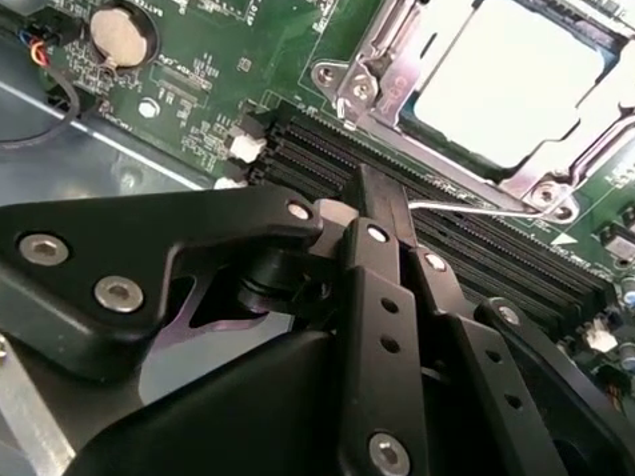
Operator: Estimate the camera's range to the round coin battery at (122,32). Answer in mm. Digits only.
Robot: 173
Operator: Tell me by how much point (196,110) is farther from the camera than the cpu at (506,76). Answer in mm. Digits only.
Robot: 44
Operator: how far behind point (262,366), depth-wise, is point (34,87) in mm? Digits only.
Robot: 125
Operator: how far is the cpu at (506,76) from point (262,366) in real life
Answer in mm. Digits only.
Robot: 115
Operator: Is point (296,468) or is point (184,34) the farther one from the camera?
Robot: point (184,34)
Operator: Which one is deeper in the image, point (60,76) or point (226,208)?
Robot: point (60,76)
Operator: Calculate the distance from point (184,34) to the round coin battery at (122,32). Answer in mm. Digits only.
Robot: 20
